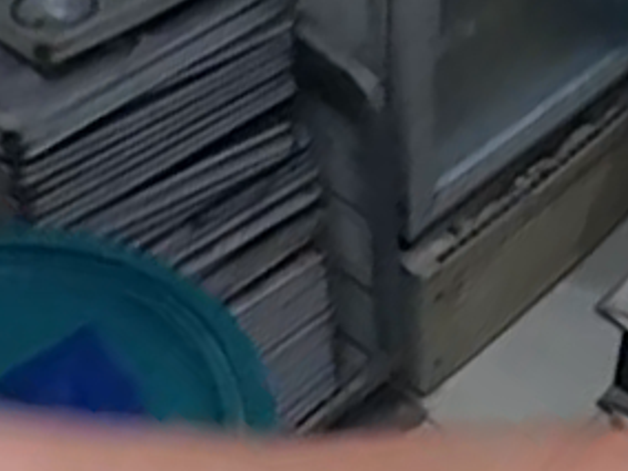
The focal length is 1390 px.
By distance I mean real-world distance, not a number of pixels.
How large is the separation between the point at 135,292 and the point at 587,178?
3.313ft

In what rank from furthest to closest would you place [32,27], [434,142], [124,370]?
[434,142], [32,27], [124,370]

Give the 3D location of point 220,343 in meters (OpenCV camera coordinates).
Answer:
(-0.071, 0.083, 1.075)

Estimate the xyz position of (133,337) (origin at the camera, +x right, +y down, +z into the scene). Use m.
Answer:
(-0.134, 0.076, 1.066)

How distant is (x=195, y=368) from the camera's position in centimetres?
105.5

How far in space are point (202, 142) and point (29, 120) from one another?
222 mm

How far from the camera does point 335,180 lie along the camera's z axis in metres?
1.690

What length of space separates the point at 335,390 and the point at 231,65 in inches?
17.70

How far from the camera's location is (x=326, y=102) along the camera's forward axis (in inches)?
63.23

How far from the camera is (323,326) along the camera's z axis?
1.630m

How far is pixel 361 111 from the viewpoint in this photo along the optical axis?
1517 millimetres

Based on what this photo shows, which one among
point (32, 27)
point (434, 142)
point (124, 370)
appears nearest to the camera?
point (124, 370)

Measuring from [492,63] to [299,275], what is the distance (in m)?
0.391

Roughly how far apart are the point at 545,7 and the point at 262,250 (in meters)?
0.548

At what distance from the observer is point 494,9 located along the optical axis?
1.735 m

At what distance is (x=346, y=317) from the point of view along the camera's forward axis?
1757 millimetres

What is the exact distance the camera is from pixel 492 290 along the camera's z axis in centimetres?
177.1

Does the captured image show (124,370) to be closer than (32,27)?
Yes

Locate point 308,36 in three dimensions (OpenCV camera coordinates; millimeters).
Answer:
(-5, -212, 1481)

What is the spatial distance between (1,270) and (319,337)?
560 mm

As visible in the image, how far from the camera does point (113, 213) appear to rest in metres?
1.411
